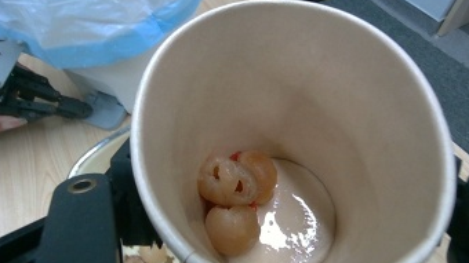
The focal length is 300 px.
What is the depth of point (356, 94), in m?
0.099
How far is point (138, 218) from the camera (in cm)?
7.4
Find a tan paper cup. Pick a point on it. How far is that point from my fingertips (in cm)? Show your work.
Where the fingertips would meet: pixel (268, 123), depth ≈ 11.2 cm
Tan paper cup: pixel (276, 77), depth ≈ 12.2 cm
Ahead = object depth − fingertip depth = 12.2 − 11.2 = 1.0 cm
Right of the fingertips ≈ 0.4 cm
Down from the fingertips ≈ -1.8 cm
Straight-line distance = √(ahead² + right² + down²) = √(1.0² + 0.4² + (-1.8)²) = 2.1 cm
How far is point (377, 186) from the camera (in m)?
0.094
